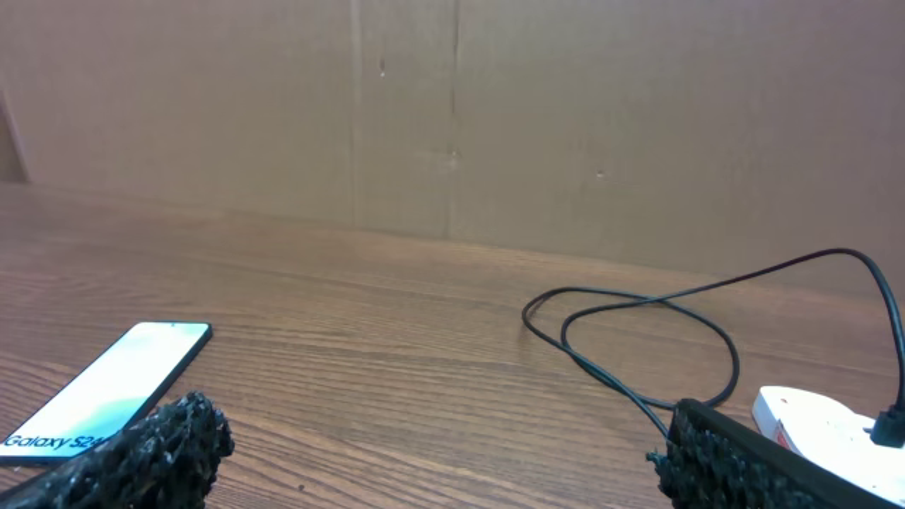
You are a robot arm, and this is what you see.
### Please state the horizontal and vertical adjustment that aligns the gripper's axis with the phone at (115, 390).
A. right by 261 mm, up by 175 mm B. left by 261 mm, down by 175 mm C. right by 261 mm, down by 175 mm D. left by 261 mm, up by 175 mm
B.

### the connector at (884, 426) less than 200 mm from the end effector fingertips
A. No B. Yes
A.

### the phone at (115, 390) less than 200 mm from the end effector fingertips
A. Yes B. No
B.

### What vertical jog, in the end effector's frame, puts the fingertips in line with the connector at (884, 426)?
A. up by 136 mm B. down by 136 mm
B.

